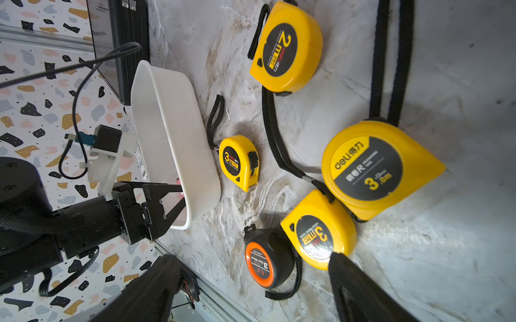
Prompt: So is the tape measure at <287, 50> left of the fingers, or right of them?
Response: The answer is right.

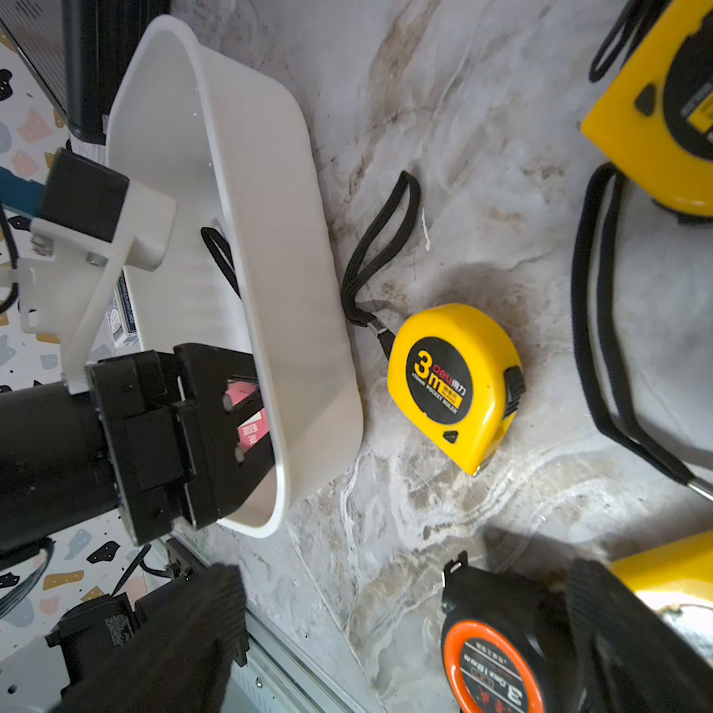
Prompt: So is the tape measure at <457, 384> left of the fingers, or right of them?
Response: The answer is right.

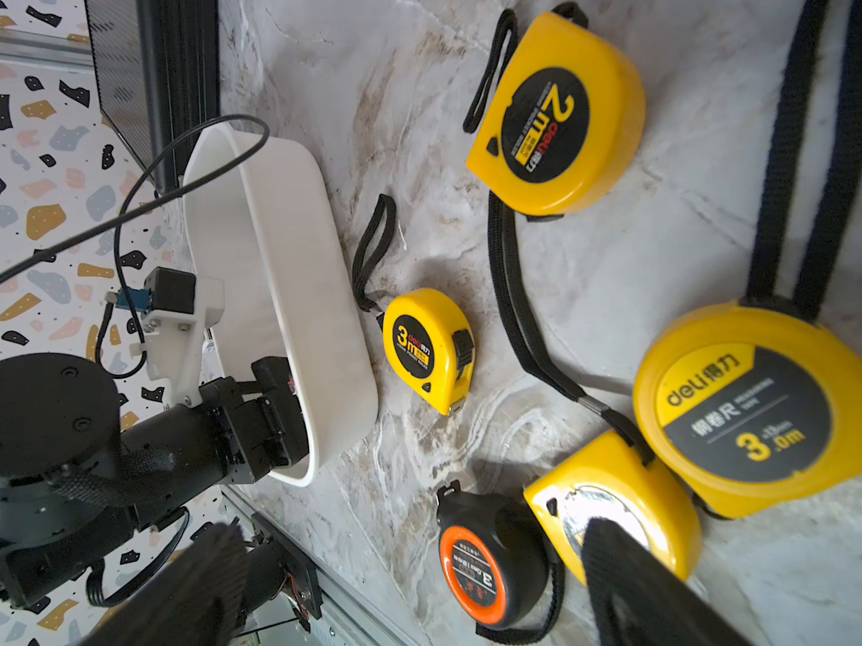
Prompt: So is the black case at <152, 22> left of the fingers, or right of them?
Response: The answer is left.

